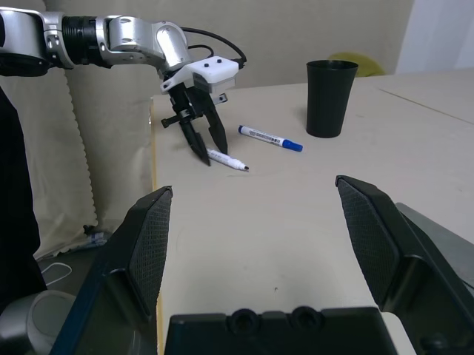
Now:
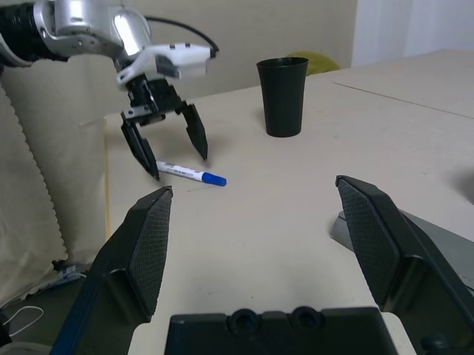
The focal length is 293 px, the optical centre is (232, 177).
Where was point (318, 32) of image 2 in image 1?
[370, 33]
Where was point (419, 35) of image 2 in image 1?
out of view
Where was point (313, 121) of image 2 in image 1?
[354, 126]
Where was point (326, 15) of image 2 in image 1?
[382, 16]
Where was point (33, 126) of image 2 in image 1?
[82, 97]
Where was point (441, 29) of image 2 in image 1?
out of view
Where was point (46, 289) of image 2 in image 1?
[75, 250]
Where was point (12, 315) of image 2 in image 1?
[45, 268]
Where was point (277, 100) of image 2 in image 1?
[321, 101]
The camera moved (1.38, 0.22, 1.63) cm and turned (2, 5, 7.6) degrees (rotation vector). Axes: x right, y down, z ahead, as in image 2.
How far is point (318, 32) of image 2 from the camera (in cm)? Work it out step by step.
In image 1: (370, 33)
Lens distortion: small
Corrected for the turn = (370, 33) rotated by (-2, -5, -7.6) degrees = (320, 36)
Disparity in y = 36 − 32 = 4 px, too small to triangulate
Estimated depth ≈ 118.8 cm
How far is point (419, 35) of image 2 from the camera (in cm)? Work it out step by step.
In image 1: out of view, so can't triangulate
Estimated depth ≈ 119.2 cm
